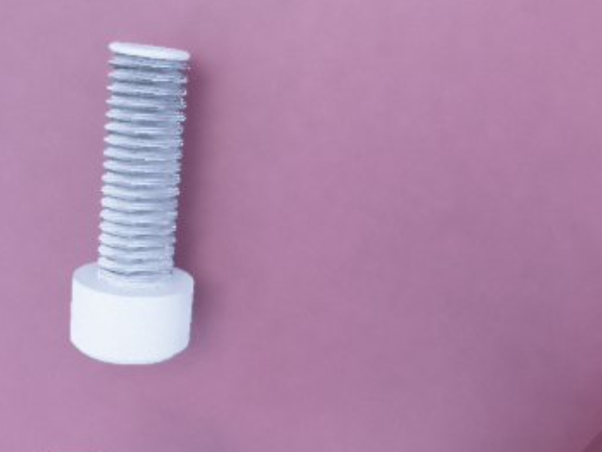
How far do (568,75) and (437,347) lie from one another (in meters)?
0.049

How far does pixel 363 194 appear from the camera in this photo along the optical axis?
0.137 metres

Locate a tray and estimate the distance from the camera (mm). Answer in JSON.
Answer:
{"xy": [363, 245], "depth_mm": 139}

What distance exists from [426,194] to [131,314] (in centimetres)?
5.0

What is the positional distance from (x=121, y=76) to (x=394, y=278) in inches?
2.11

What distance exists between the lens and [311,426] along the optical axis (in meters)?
0.147

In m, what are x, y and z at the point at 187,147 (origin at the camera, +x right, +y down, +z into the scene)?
(-0.019, -0.013, 0.139)

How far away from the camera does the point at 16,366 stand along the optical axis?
0.499 ft

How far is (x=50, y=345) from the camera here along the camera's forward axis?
0.150 m

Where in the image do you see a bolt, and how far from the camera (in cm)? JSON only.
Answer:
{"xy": [138, 218], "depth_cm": 12.9}

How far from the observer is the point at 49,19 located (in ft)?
0.449

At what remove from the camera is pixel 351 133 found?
0.135 m

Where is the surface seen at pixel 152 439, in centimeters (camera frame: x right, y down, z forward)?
(-2.7, 3.9, 15.2)

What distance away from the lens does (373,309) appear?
14.1cm

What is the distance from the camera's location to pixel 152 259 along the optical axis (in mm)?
130

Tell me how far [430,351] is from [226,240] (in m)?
0.039
